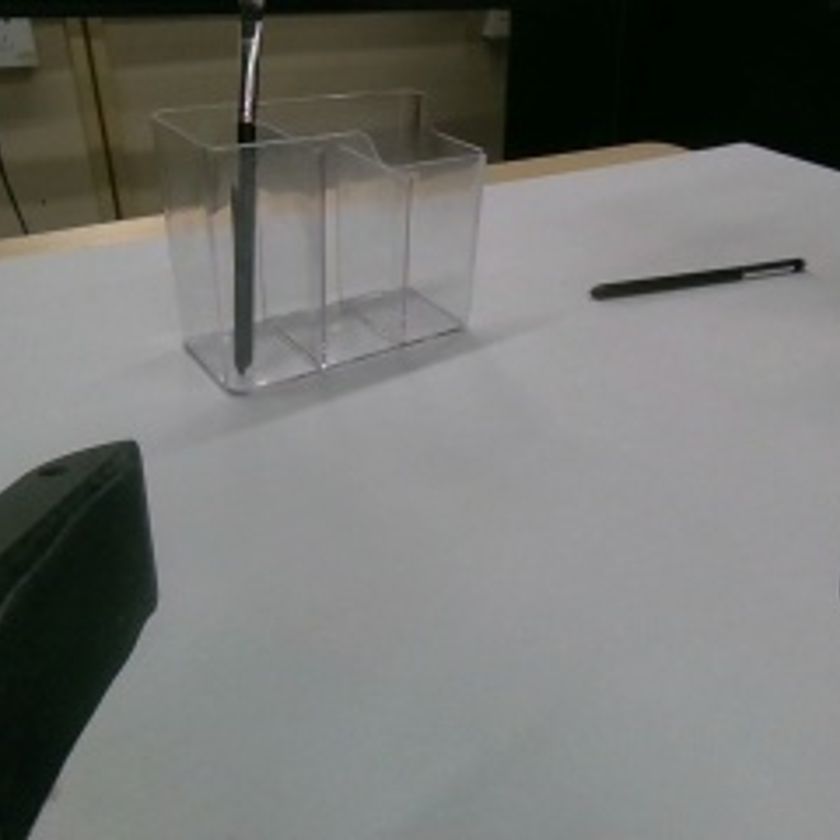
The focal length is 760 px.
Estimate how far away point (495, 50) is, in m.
1.844
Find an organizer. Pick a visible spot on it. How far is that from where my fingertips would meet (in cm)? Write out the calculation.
Where the fingertips would meet: pixel (489, 469), depth ≈ 11.4 cm
Organizer: pixel (358, 201), depth ≈ 29.7 cm
Forward = object depth - fingertip depth = 29.7 - 11.4 = 18.3 cm
Right of the fingertips ≈ -3.6 cm
Down from the fingertips ≈ -9.3 cm
Straight-line distance = sqrt(forward^2 + right^2 + down^2) = sqrt(18.3^2 + (-3.6)^2 + (-9.3)^2) = 20.8 cm
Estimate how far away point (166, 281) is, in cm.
39.9
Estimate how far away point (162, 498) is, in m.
0.259
